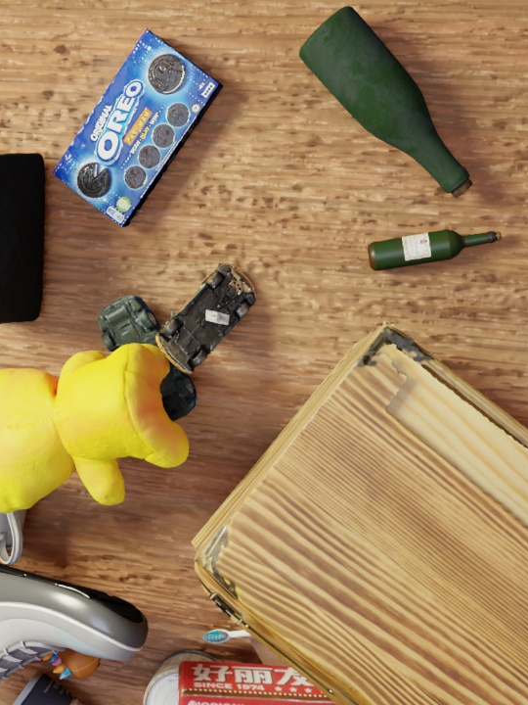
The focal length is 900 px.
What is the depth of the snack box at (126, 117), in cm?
78.5
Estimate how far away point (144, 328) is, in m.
0.786
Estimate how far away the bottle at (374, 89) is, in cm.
72.1
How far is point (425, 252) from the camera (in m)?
0.731
